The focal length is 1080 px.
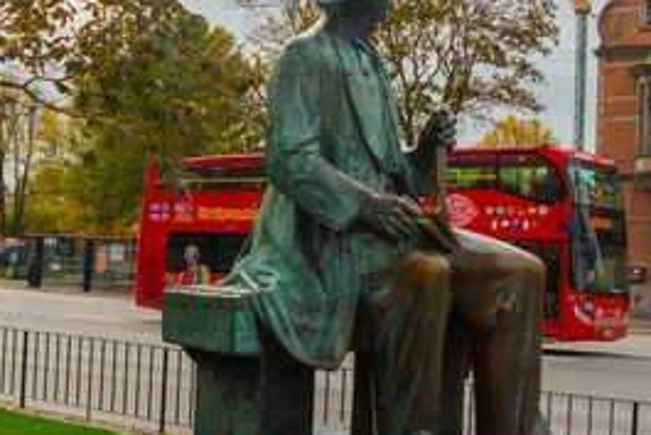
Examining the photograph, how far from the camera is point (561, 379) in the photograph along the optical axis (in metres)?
16.0

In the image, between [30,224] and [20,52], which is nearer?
[20,52]

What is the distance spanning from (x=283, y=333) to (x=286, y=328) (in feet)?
0.08

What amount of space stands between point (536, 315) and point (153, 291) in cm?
2215

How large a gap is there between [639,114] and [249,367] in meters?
34.9

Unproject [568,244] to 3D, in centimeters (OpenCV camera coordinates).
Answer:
(470, 53, 2045)

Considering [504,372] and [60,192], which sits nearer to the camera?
[504,372]

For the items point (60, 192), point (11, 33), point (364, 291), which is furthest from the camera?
point (60, 192)

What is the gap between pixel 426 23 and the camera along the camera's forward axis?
32.0 meters

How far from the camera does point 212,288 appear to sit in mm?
5288

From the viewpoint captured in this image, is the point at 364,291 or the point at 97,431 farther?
the point at 97,431

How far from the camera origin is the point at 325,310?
16.6ft

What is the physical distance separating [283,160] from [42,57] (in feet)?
18.1

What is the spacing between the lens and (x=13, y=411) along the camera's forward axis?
1154 cm

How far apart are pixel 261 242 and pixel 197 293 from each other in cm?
45

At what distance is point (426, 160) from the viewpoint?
562cm

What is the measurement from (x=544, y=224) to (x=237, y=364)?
1597 cm

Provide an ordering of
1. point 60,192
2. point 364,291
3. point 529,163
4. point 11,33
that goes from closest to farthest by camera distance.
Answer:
point 364,291 < point 11,33 < point 529,163 < point 60,192

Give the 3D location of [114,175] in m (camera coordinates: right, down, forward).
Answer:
(-9.38, -1.89, 50.52)

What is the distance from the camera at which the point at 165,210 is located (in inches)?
1040

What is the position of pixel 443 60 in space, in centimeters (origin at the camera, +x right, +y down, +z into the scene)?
(357, -476, 3241)

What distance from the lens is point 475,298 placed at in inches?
206

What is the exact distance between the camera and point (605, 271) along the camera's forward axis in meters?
21.0
